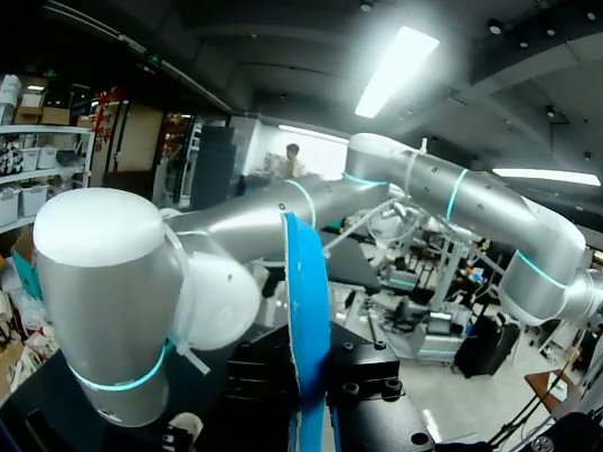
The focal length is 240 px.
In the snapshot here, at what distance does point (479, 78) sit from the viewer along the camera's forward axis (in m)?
1.489

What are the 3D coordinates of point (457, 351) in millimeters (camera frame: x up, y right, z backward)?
(-1125, 1400, -1570)

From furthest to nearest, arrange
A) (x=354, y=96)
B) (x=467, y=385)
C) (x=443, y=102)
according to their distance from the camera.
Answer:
(x=354, y=96) → (x=443, y=102) → (x=467, y=385)

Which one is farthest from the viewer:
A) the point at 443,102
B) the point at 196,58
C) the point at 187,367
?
the point at 196,58

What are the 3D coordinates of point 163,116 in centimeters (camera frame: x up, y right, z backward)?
(196.5, -245.9, -336.8)

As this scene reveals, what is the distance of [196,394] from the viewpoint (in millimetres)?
391

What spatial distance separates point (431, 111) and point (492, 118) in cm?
92.9

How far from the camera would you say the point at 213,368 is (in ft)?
1.600

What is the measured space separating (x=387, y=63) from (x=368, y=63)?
1.117 meters

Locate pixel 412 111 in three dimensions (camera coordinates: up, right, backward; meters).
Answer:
(1.829, 1.705, -3.107)

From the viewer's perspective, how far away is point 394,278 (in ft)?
9.667

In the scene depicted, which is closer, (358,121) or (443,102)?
(443,102)

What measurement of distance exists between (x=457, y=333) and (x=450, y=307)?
0.313 m

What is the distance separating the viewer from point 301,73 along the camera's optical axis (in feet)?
10.963

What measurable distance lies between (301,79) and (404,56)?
261.8cm

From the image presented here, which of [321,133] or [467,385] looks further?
[321,133]

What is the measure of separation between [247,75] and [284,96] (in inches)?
39.50

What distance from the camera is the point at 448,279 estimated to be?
177.6cm

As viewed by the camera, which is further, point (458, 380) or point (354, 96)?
point (354, 96)

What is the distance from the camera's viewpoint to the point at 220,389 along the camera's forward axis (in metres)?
0.429

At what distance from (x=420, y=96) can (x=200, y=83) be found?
3633 millimetres

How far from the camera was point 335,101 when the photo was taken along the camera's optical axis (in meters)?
4.180

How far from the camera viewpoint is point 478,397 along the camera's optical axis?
1137 mm
